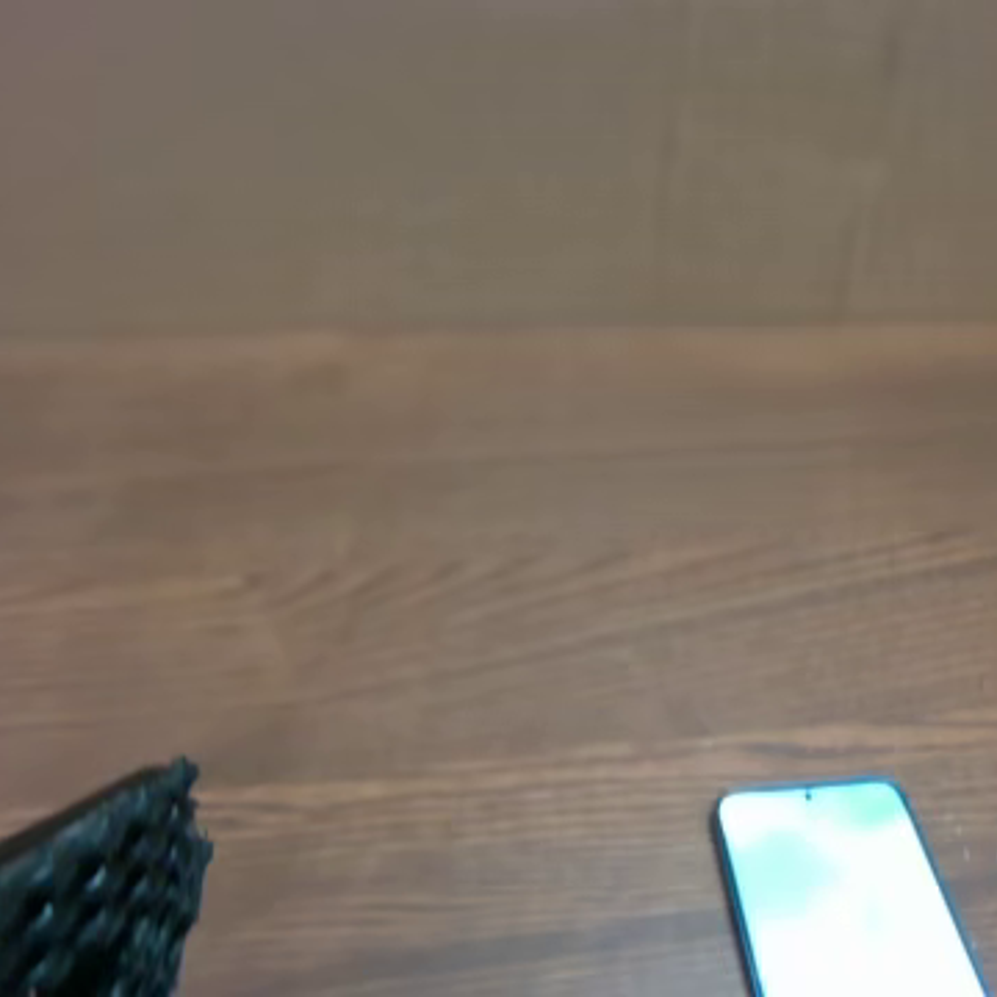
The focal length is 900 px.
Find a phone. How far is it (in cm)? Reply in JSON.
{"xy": [846, 918], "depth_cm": 30.7}
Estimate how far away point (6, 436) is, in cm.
50.2
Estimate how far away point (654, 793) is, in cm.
34.9
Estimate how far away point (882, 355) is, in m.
0.649
